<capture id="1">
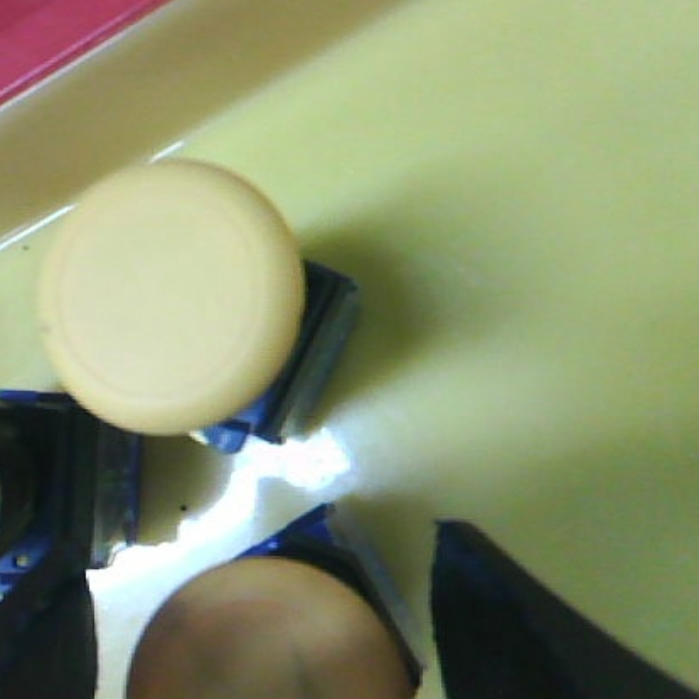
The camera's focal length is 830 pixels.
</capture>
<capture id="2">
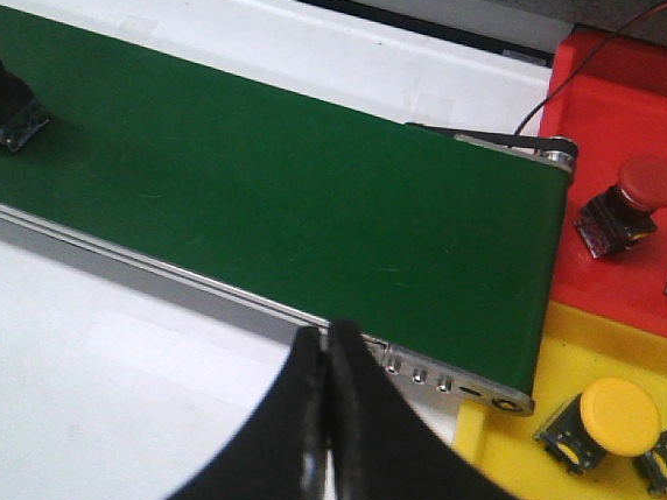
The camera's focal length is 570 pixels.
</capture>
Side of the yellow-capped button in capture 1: left.
